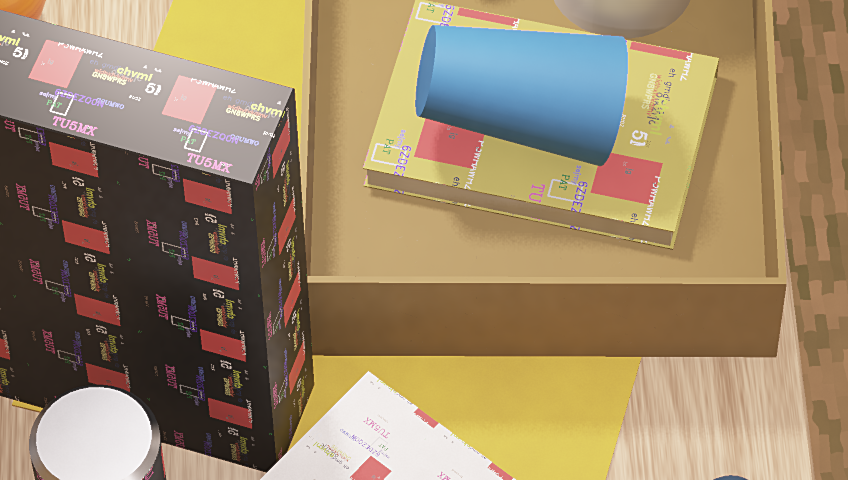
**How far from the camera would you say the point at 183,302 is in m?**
About 1.86 meters.

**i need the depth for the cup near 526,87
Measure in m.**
About 2.00 meters.

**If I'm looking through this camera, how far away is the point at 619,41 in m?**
About 2.03 meters.

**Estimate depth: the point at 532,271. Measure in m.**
About 2.05 meters.

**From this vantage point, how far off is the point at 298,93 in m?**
About 2.12 meters.

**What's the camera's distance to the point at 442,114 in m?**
About 2.01 meters.

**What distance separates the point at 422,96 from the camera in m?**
About 2.02 meters.

